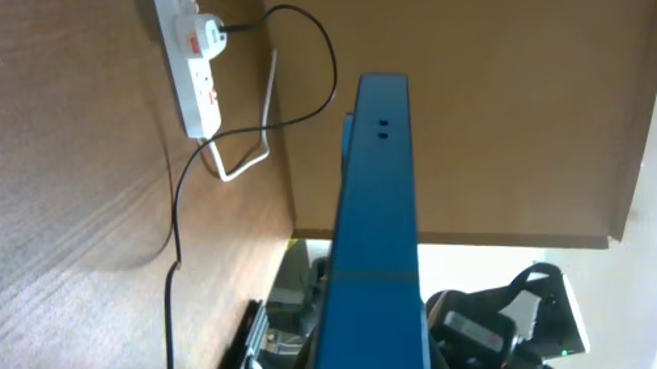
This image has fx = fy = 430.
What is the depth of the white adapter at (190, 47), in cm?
48.5
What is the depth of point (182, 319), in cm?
52.0
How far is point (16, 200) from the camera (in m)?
0.30
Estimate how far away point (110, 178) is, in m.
0.40
